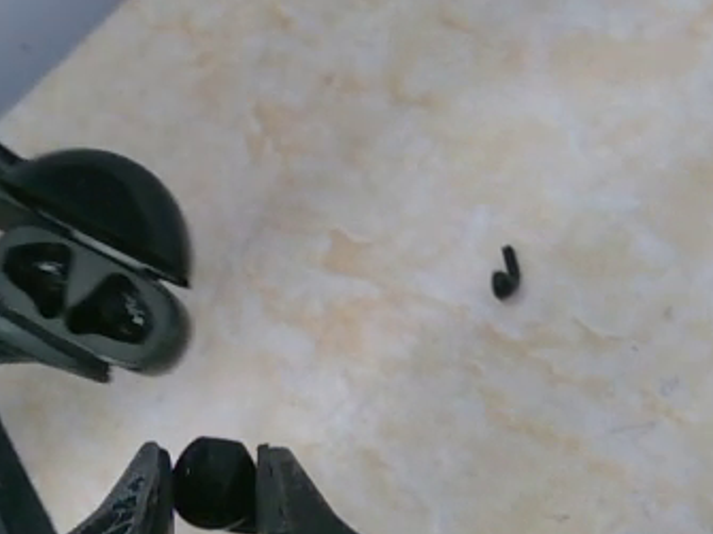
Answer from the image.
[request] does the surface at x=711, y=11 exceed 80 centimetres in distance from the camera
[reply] No
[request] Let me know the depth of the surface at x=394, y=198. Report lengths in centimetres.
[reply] Around 51.0 centimetres
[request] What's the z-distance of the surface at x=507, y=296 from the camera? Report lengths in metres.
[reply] Around 0.459 metres
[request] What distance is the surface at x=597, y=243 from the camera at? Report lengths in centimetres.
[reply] Around 45.8 centimetres
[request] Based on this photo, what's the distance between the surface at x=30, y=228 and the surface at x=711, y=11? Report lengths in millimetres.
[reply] Around 436 millimetres
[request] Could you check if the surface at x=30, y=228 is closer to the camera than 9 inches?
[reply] Yes
